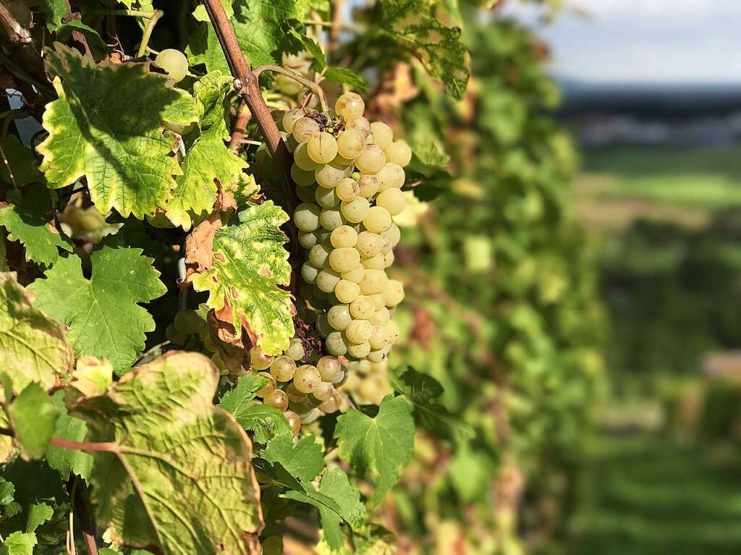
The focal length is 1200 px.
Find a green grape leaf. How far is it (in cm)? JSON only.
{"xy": [113, 132], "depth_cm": 65.6}
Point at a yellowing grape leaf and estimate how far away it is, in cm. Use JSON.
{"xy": [172, 461], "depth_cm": 61.4}
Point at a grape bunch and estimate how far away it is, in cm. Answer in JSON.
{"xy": [349, 223], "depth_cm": 72.0}
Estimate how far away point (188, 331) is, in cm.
72.1
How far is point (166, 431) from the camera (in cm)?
61.4
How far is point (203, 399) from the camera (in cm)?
61.2
